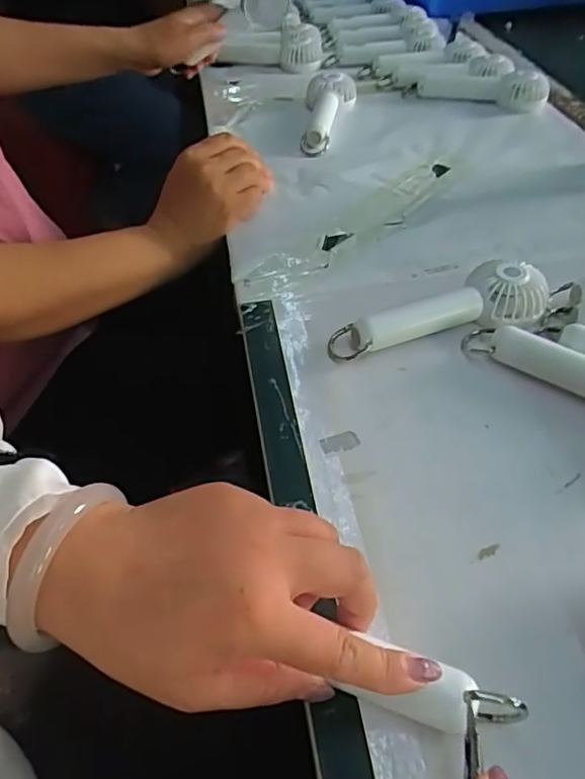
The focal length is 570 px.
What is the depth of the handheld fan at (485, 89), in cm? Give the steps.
Endpoints: (416, 89), (550, 89)
Real size ≈ 16.1 cm
Apparent size = 550 - 416 = 134 px
Distance = focal length · real size / apparent size = 570 · 16.1 / 134 = 68.5 cm
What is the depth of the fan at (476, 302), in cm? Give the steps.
Endpoints: (329, 338), (549, 292)
Real size ≈ 15.8 cm
Apparent size = √((549 - 329)² + (338 - 292)²) = 225 px
Distance = focal length · real size / apparent size = 570 · 15.8 / 225 = 40.0 cm
